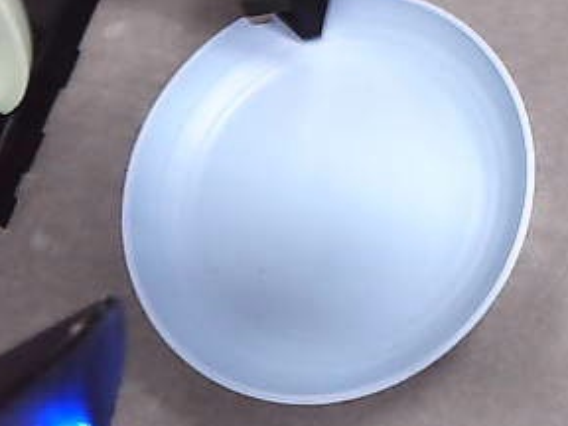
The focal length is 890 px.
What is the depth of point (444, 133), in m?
0.42
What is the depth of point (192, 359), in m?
0.40
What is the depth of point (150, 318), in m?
0.41
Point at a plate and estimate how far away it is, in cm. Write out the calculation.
Location: (328, 204)
Edges: (127, 262), (531, 135)
Size in the image = sqrt((531 - 127)^2 + (262 - 135)^2) = 423 px
Real size ≈ 20.1 cm
Distance = focal length * real size / size in the image = 890 * 20.1 / 423 = 42.3 cm
